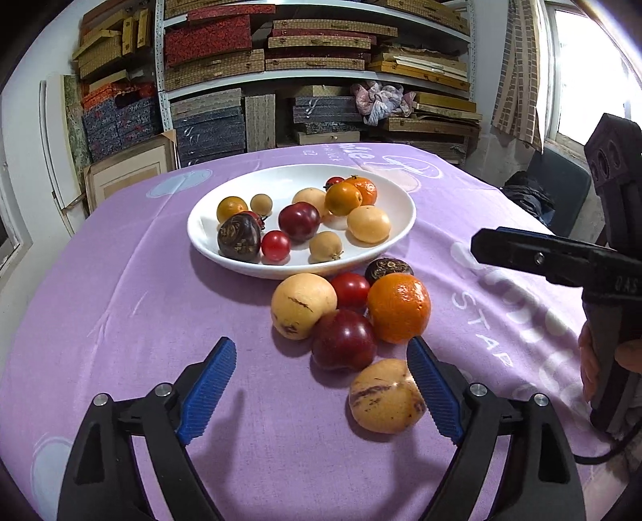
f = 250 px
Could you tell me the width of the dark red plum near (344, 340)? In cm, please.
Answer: Around 3.8 centimetres.
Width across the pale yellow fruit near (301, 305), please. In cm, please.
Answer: Around 4.5 centimetres.
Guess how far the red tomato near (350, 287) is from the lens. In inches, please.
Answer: Around 7.0 inches.
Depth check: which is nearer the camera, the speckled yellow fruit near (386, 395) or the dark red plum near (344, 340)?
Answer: The speckled yellow fruit.
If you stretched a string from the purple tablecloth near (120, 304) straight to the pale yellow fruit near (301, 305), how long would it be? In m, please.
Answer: Around 0.209 metres.
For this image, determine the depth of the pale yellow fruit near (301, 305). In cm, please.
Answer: Around 14.7 centimetres.
